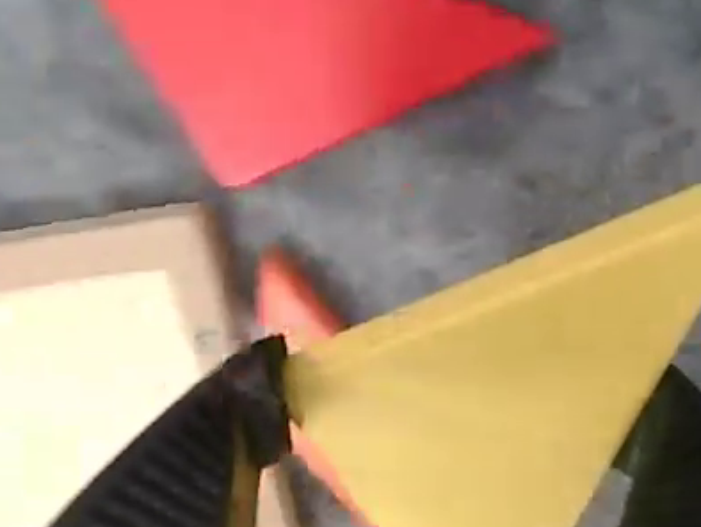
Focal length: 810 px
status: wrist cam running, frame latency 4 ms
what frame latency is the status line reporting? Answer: The reported frame latency is 4 ms.
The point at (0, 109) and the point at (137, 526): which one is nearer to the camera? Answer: The point at (137, 526)
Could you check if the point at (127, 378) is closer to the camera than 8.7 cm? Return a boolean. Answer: False
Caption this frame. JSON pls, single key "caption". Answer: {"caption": "Black gripper fingers at a yellow triangular piece, with red and orange pieces and a tan-framed board on a grey surface"}
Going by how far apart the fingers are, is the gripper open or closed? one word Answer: Open
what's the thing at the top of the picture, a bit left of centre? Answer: It's a flat red piece with pointed corners, partly cut off by the top edge.
